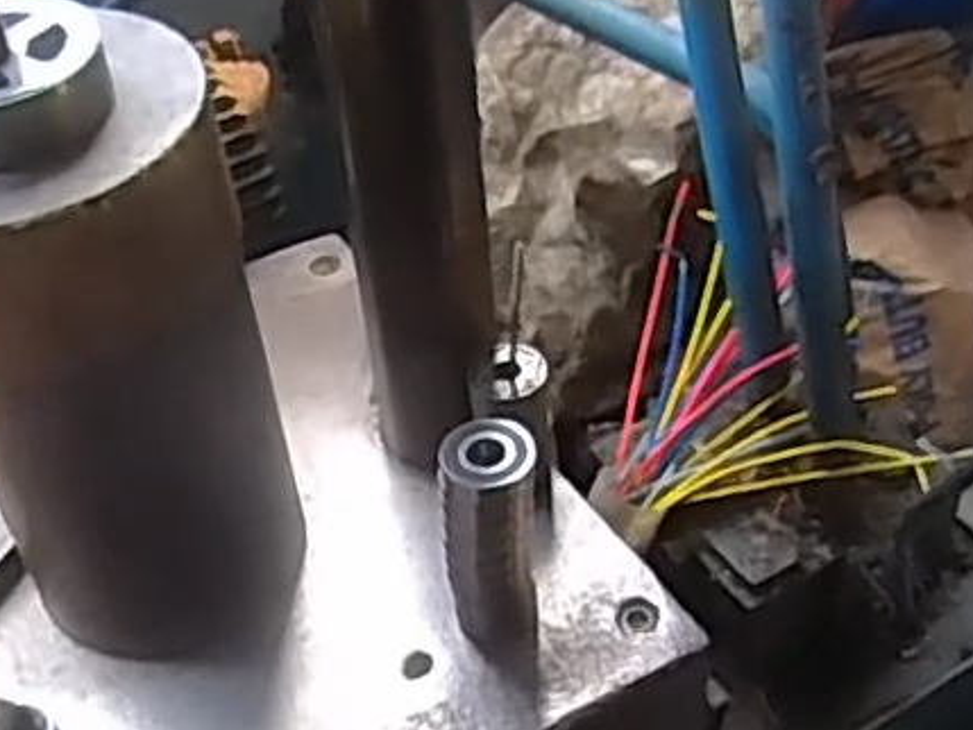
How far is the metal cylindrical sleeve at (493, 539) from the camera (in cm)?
61.2
